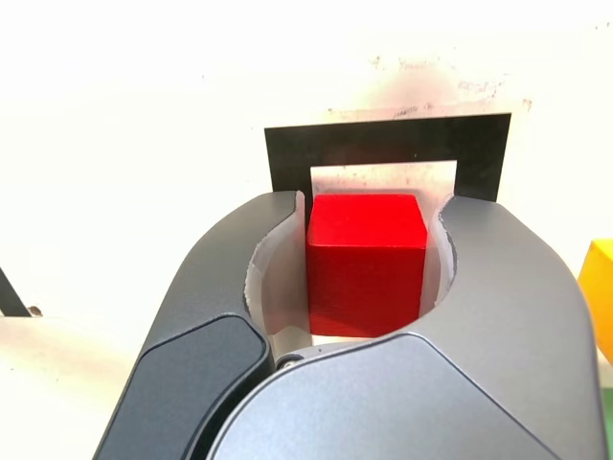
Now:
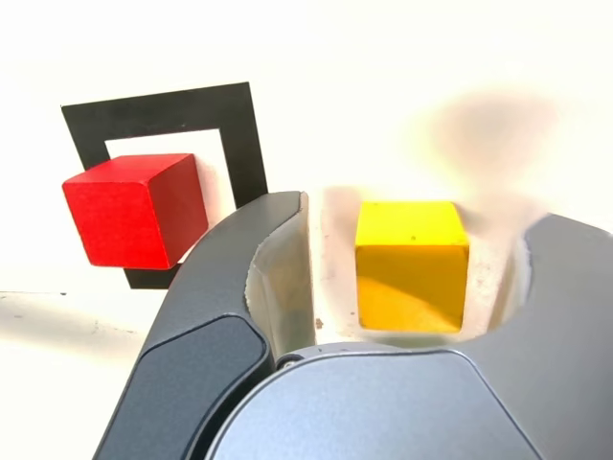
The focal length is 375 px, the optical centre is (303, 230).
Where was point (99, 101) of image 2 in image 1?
[316, 124]
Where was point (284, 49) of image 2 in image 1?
[567, 81]
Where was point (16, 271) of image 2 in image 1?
[151, 300]
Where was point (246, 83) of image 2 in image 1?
[507, 115]
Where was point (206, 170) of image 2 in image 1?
[426, 202]
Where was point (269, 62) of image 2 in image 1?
[543, 94]
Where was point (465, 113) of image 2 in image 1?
out of view
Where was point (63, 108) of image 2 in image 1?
[266, 131]
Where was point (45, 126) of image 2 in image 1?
[236, 148]
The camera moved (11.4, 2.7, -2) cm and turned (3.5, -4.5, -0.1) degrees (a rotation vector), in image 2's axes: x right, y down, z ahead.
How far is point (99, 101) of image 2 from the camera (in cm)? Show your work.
Match in image 1: (316, 124)
Lens distortion: small
Without the rotation = (316, 124) rotated by (-3.5, 4.5, 0.1) degrees = (345, 148)
Parallax in x = 345 - 99 = 246 px
Pixels from centre = 345 - 303 = 42 px
Depth = (focal length * move right - pixels from centre * move ahead) / parallax = (375 * 11.4 - 42 * (-2)) / 246 = (4275 - (-84)) / 246 = 4359 / 246 = 17.7 cm
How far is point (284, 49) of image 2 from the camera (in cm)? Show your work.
Match in image 1: (567, 81)
Lens distortion: small
Without the rotation = (567, 81) rotated by (-3.5, 4.5, 0.1) degrees = (607, 99)
Parallax in x = 607 - 284 = 323 px
Pixels from centre = 607 - 303 = 304 px
Depth = (focal length * move right - pixels from centre * move ahead) / parallax = (375 * 11.4 - 304 * (-2)) / 323 = (4275 - (-608)) / 323 = 4883 / 323 = 15.1 cm
